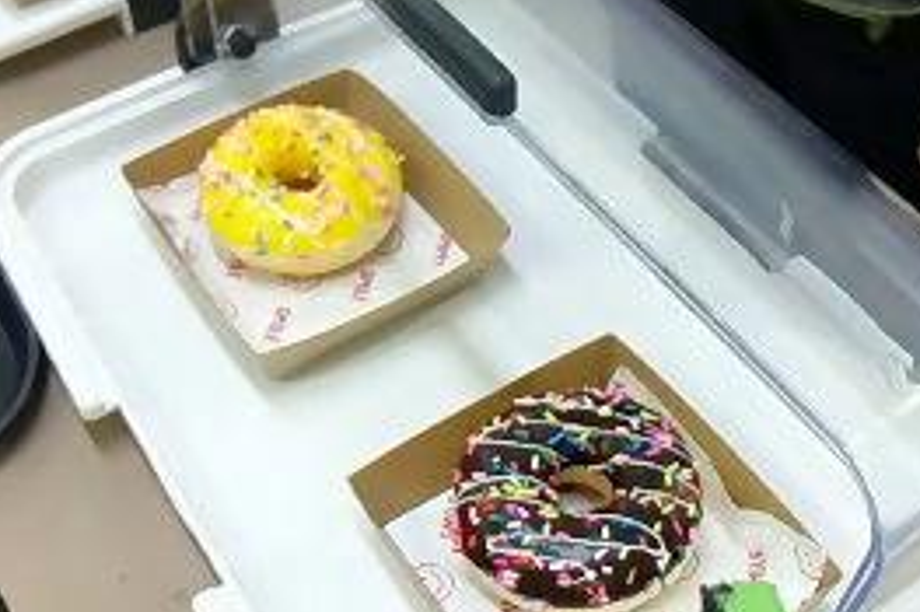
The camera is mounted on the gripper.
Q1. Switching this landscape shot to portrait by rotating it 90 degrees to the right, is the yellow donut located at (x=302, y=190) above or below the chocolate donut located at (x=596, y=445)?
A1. above

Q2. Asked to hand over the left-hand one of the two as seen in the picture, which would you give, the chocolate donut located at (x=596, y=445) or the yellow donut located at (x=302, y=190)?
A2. the yellow donut

